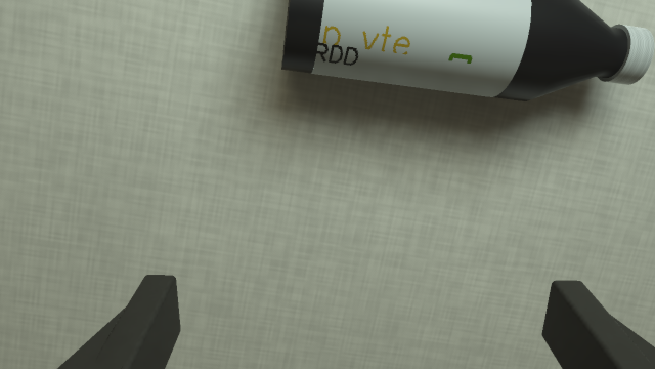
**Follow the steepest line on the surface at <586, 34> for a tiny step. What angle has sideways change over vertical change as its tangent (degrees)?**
62

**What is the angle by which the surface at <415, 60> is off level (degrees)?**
38

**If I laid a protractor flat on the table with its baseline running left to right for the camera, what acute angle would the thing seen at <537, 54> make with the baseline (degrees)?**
7

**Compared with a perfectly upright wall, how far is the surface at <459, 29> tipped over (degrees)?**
85

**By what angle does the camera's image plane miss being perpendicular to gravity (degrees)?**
14

